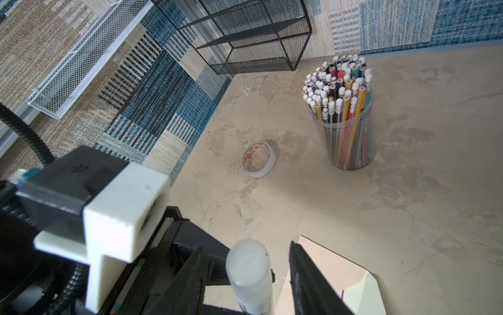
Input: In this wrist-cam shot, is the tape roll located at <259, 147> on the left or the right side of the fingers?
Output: Right.
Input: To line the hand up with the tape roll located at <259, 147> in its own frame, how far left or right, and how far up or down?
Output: Right: 3.4 centimeters, down: 11.3 centimeters.
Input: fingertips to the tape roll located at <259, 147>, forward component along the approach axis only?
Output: 38.3 centimeters.
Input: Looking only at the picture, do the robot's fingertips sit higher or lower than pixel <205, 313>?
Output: Higher.
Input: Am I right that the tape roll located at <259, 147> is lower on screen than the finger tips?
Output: No.
